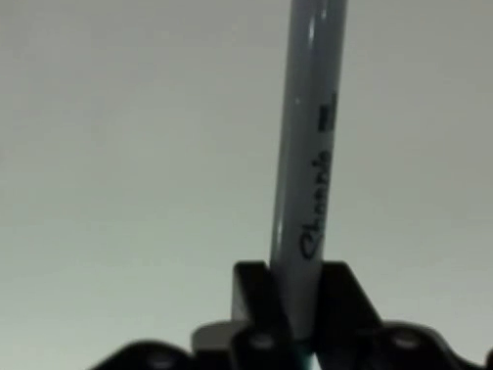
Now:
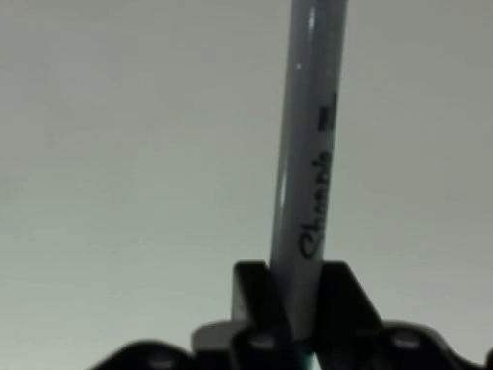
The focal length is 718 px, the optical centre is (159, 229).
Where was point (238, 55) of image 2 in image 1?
[212, 1]
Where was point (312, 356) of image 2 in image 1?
on the gripper
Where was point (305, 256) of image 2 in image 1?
on the gripper
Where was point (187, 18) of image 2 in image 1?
out of view
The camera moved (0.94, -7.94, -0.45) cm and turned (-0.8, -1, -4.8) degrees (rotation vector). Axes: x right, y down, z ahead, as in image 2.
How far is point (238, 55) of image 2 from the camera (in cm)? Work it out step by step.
In image 1: (212, 1)
Lens distortion: small
Without the rotation = (212, 1) rotated by (0.8, 1, 4.8) degrees = (244, -5)
Parallax in y = -5 - 55 = -60 px
Pixels from centre = -5 - 229 = -234 px
Depth = (focal length · move down - pixels from centre · move ahead) / parallax = (718 · (-7.94) - (-234) · (-0.45)) / (-60) = (-5700.92 - 105.3) / (-60) = -5806.22 / (-60) = 96.8 cm
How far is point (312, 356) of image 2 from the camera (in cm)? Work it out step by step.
In image 1: it moves with the camera, so can't triangulate
Depth ≈ 16.4 cm
